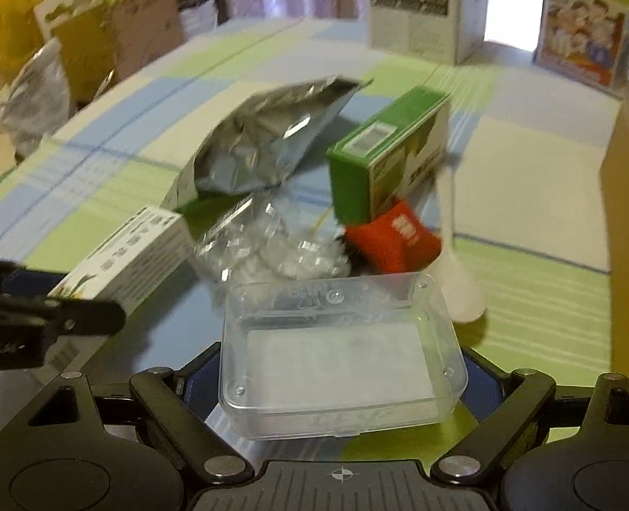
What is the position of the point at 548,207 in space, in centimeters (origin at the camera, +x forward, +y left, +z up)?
(25.9, -17.2, 3.6)

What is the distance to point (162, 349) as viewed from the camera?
0.209 m

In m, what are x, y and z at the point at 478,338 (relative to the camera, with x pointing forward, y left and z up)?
(0.196, -0.086, -0.044)

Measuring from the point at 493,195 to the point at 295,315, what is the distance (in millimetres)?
214

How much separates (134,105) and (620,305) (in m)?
0.542

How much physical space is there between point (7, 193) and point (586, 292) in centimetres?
55.4

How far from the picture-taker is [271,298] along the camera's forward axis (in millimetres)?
124

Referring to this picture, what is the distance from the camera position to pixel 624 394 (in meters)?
0.066

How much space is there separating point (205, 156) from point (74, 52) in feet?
3.992

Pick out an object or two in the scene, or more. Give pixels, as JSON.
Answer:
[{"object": "clear case", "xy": [343, 356]}]

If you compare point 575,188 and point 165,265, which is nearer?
point 165,265

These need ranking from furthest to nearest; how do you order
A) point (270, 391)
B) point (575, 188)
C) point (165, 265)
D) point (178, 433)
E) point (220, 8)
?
point (220, 8) > point (575, 188) > point (165, 265) > point (270, 391) > point (178, 433)

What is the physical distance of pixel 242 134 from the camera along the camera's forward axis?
27.9cm

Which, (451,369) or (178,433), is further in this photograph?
(451,369)

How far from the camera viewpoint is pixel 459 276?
0.693 ft

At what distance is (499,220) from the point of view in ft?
0.833

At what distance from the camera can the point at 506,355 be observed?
0.613 feet

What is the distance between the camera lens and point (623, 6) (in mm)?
299
